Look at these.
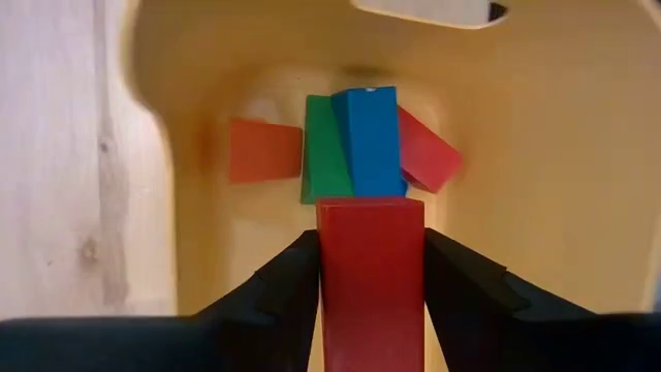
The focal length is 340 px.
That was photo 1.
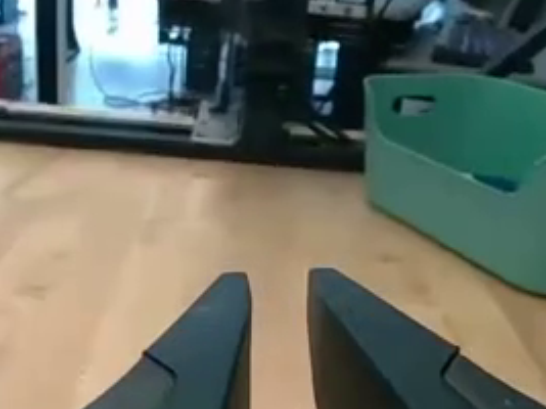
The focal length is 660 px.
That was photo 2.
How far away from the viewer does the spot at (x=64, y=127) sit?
76.4 cm or so.
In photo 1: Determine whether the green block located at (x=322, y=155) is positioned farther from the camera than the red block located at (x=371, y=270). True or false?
true
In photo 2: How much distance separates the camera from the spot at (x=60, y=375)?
It's roughly 37.2 cm from the lens.
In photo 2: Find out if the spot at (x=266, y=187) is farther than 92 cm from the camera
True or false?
false
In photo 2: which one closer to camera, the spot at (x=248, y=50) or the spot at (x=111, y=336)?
Should be the spot at (x=111, y=336).
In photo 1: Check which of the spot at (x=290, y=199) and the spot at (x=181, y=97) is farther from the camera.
Farther: the spot at (x=290, y=199)
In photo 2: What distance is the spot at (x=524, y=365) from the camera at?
The spot at (x=524, y=365) sits about 43.8 cm away.
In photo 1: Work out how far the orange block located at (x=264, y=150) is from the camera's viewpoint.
The orange block located at (x=264, y=150) sits about 18.4 cm away.
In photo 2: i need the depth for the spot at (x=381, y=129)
I'd estimate 70.9 cm.
